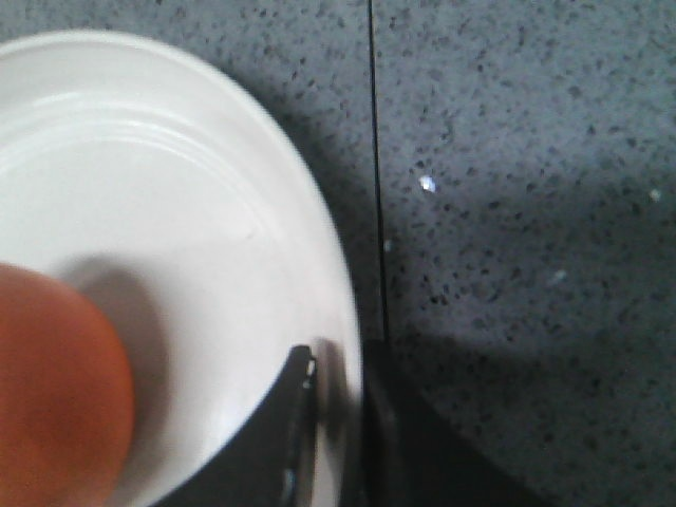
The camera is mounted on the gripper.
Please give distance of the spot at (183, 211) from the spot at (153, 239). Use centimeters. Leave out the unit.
1.2
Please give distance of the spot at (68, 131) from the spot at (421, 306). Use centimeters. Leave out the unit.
12.2
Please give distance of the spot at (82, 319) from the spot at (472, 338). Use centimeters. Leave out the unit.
9.5
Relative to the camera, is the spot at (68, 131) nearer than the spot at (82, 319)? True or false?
false
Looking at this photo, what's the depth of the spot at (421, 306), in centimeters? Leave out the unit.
13.1
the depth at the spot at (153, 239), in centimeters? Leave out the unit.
15.2
